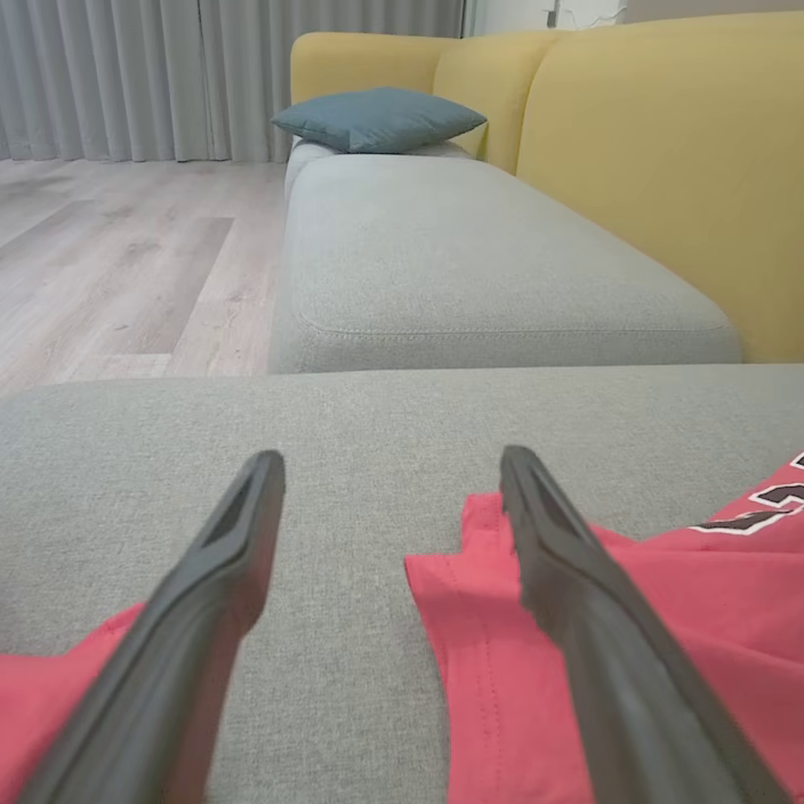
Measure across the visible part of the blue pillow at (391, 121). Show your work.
Actual size: about 65.7 cm
Opposite edges: (272, 121), (485, 121)
Size in pixels = 485 - 272 = 213 px
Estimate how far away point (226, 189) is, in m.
2.758
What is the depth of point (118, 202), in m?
2.411
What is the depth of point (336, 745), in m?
0.195
